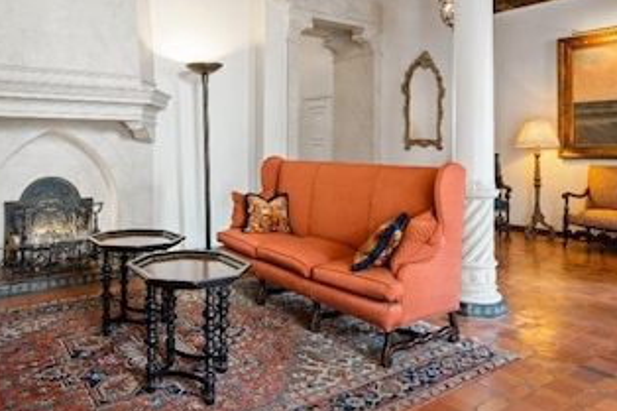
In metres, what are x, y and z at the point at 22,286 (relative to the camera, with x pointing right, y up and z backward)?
(-2.44, -0.66, -4.14)

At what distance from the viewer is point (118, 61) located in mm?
4533

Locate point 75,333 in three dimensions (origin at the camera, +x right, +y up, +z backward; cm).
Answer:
(-156, -82, -330)

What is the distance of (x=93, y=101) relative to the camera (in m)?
4.38

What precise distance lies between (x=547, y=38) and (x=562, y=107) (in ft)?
3.34

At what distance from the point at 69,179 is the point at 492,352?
401 centimetres

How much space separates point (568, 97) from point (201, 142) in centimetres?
488

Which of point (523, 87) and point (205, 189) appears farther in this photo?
point (523, 87)

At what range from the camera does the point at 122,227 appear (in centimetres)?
500

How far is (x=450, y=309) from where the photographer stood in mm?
3309

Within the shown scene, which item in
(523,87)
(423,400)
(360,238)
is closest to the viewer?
(423,400)

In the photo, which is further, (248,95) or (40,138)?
(248,95)

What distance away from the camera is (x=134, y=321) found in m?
3.34

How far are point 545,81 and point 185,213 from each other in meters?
5.23

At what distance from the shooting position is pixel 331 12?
6477mm

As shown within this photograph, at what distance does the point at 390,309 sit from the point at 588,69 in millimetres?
5330

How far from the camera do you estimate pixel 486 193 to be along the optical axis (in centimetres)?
384

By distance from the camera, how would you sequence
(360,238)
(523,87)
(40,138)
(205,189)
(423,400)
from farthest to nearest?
(523,87), (205,189), (40,138), (360,238), (423,400)

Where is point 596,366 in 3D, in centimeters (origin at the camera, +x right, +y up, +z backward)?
(160, -87, -306)

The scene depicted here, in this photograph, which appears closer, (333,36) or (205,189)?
(205,189)

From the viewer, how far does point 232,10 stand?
18.5ft

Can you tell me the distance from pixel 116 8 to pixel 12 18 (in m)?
0.92

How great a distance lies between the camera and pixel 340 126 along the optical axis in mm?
7896
